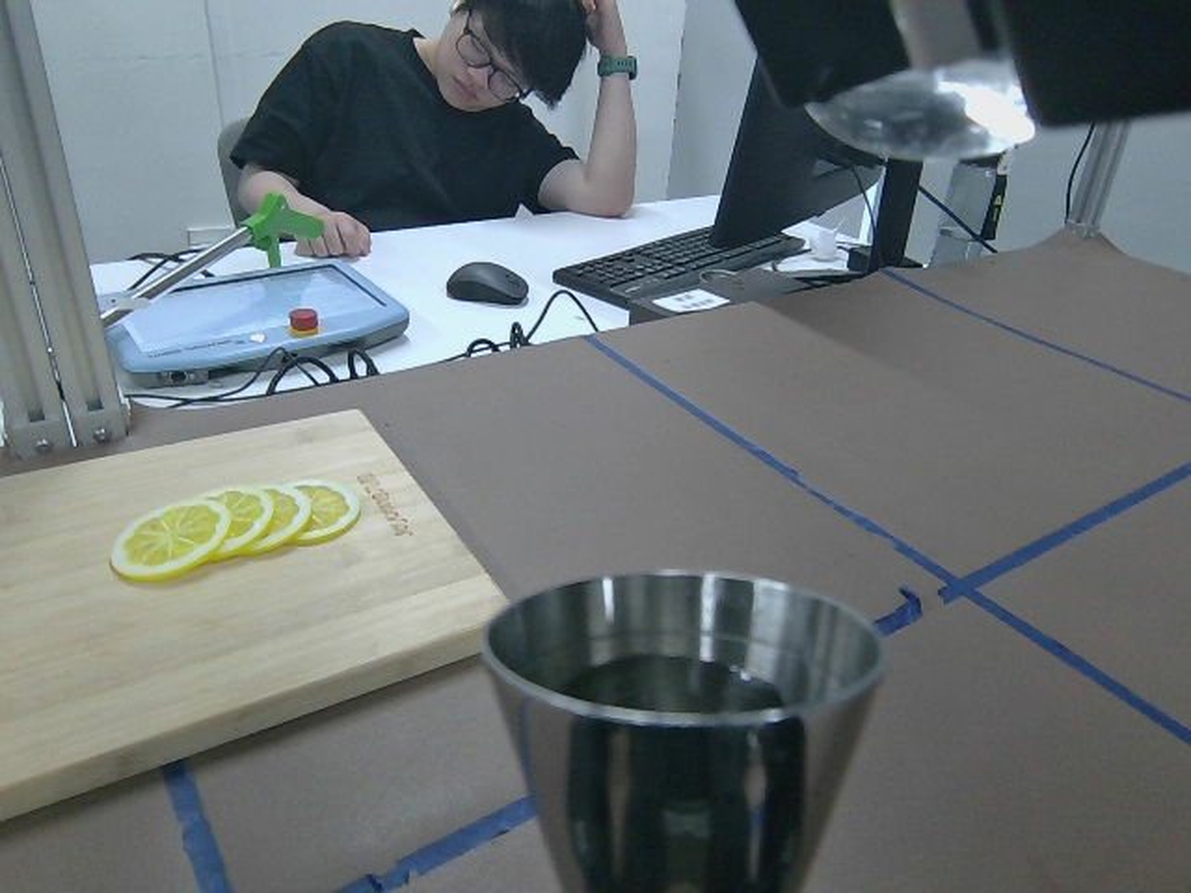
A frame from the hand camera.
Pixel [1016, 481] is 0.0 cm above the table.
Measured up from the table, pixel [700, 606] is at 20.5 cm.
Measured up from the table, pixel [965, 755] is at 0.0 cm.
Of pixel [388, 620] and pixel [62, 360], pixel [62, 360] is higher.
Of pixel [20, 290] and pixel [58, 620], pixel [58, 620] is lower.
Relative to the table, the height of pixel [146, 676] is 1.6 cm.
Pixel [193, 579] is 1.6 cm above the table.
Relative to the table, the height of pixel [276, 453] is 1.6 cm.
